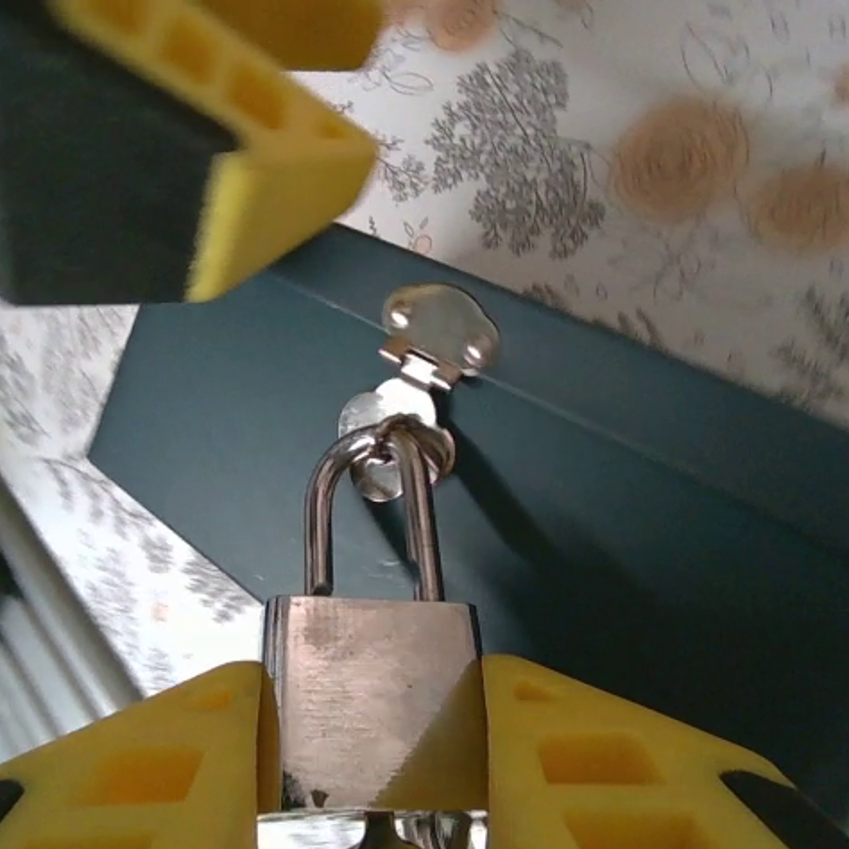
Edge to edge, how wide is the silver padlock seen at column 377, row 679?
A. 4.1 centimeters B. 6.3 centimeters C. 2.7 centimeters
C. 2.7 centimeters
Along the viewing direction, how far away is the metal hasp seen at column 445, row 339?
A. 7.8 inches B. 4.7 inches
B. 4.7 inches
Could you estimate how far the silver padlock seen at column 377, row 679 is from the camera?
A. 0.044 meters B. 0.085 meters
B. 0.085 meters
